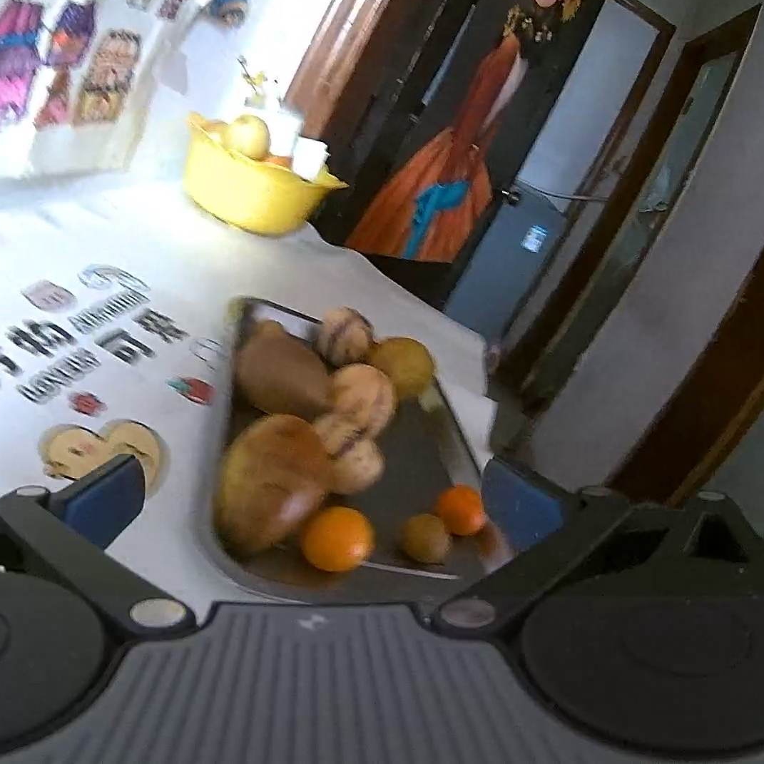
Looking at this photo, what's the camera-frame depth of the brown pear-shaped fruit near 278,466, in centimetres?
Approximately 23.5 cm.
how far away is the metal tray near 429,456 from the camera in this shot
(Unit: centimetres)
The camera is 38.5 cm from the metal tray near 429,456.
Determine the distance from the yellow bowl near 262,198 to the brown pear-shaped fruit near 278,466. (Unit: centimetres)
~41.8 cm
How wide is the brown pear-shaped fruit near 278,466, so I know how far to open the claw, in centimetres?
Something like 6.3 cm.
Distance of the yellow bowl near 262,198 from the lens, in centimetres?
I'd estimate 59.3 cm.
